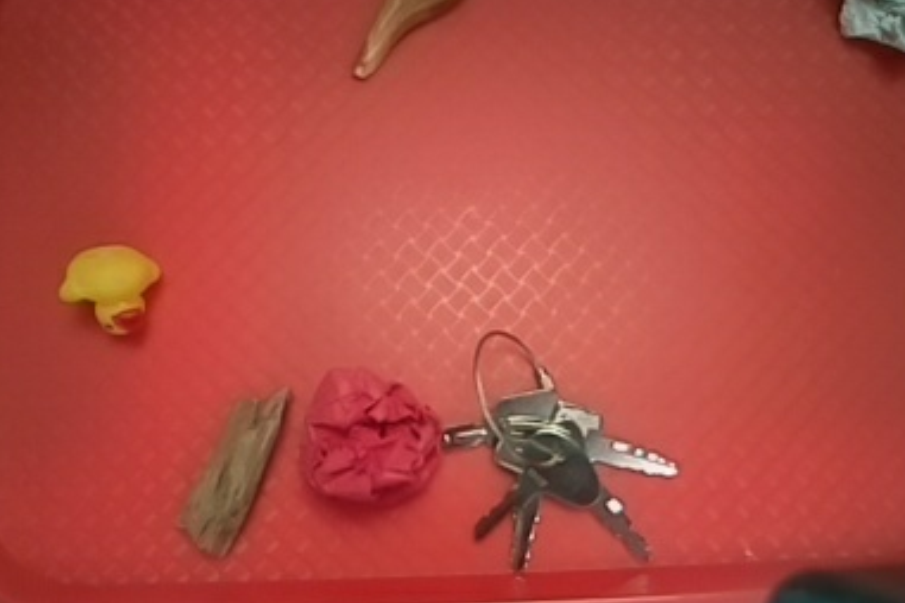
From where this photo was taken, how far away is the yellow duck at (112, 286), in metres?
0.279 metres
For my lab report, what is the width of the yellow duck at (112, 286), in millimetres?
30 millimetres
